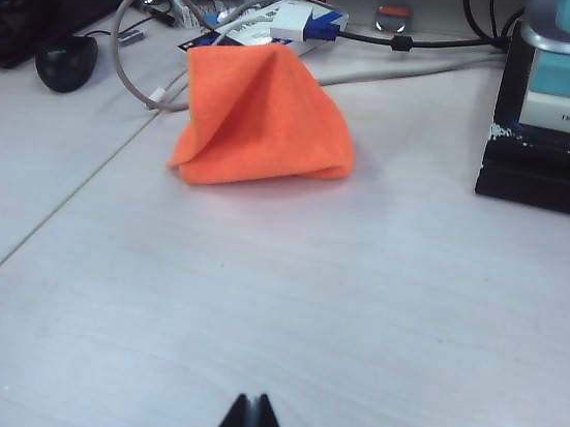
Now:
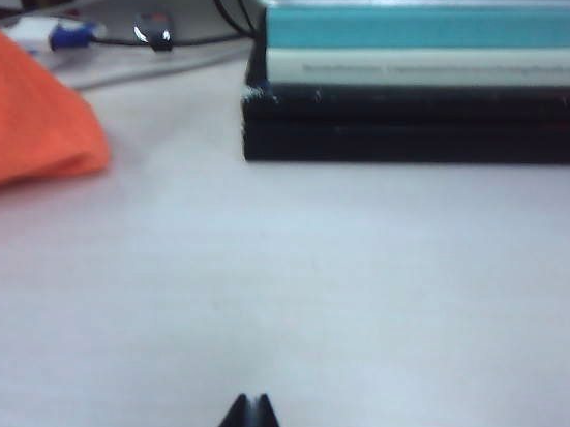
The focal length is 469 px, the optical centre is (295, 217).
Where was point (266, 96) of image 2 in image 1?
[514, 139]
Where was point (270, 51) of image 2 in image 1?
[530, 94]
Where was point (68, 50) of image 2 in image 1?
[317, 41]
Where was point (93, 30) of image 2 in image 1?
[340, 22]
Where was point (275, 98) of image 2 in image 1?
[524, 144]
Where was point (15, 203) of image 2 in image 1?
[275, 195]
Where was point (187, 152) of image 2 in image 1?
[419, 172]
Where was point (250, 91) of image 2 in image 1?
[499, 131]
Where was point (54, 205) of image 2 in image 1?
[306, 204]
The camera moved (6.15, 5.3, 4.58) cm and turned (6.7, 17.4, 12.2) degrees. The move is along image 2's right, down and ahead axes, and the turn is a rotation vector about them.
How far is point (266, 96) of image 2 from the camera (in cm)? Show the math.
In image 1: (514, 139)
Lens distortion: small
Corrected for the turn = (514, 139) rotated by (-6.7, -17.4, -12.2) degrees = (343, 173)
Disparity in x = 343 − 266 = 77 px
Pixels from centre = 343 − 295 = 48 px
Depth = (focal length × move right − pixels from centre × move ahead) / disparity = (469 × 6.15 − 48 × 4.58) / 77 = (2884.35 − 219.84) / 77 = 2664.51 / 77 = 34.6 cm
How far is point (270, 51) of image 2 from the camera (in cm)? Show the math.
In image 1: (530, 94)
Lens distortion: small
Corrected for the turn = (530, 94) rotated by (-6.7, -17.4, -12.2) degrees = (347, 132)
Disparity in y = 132 − 51 = 81 px
Pixels from centre = 132 − 217 = -85 px
Depth = (focal length × move down − pixels from centre × move ahead) / disparity = (469 × 5.3 − (-85) × 4.58) / 81 = (2485.7 − (-389.3)) / 81 = 2875 / 81 = 35.5 cm
